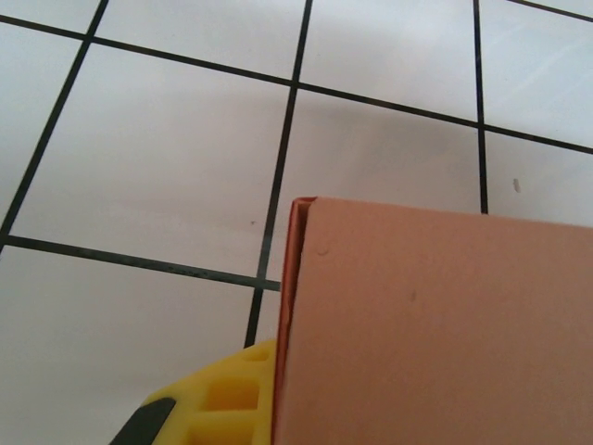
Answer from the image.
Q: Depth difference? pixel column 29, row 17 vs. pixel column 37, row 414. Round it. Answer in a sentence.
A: That's about 5 cm.
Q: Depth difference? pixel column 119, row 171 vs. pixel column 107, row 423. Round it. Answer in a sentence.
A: That's about 3 cm.
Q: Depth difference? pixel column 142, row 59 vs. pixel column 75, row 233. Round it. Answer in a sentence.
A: That's about 3 cm.
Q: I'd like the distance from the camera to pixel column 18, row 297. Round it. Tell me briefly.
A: 13 cm.
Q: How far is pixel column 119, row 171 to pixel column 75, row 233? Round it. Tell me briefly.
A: Best guess: 3 cm.
